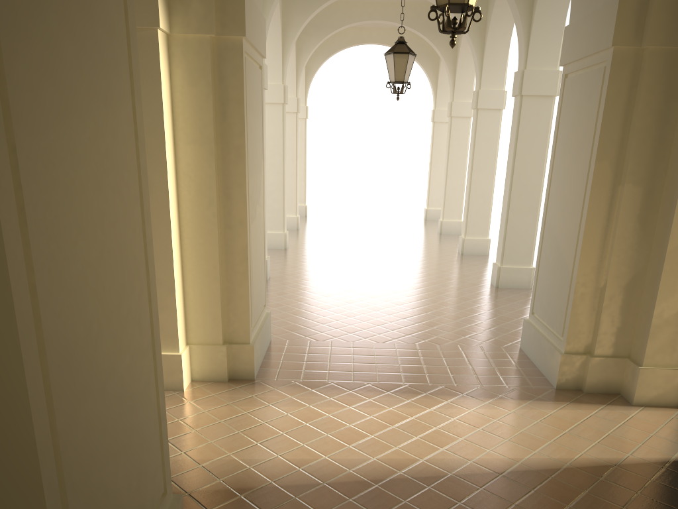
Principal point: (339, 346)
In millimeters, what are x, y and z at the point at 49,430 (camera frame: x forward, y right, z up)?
(2126, -1062, -305)

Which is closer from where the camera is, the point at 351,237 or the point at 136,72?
the point at 136,72

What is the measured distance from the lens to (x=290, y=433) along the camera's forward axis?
553cm

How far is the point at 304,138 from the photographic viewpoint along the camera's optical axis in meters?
21.7

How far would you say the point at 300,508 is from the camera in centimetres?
438

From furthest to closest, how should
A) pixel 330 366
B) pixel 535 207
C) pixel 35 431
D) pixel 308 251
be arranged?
pixel 308 251 > pixel 535 207 > pixel 330 366 > pixel 35 431

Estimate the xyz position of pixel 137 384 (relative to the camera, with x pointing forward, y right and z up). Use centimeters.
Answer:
(303, -105, -20)

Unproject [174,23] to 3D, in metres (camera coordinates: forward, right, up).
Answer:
(5.49, -1.56, 3.06)

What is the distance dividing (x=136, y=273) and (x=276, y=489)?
2302 millimetres

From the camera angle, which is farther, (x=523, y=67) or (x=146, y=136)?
(x=523, y=67)

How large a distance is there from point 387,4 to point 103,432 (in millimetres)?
17769

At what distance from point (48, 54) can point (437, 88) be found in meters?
21.3

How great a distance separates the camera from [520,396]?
6.49 meters

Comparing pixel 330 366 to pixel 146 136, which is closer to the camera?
pixel 146 136

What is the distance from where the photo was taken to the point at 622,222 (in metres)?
6.06

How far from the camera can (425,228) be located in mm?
20014

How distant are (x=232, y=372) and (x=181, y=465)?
1952 millimetres

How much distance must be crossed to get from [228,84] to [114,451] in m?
4.34

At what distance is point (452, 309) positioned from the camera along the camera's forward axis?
32.8ft

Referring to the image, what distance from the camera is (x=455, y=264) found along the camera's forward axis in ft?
45.6

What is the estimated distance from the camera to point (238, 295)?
649 cm

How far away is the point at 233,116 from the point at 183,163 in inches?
27.4

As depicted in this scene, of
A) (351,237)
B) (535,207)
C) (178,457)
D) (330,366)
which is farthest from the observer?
(351,237)
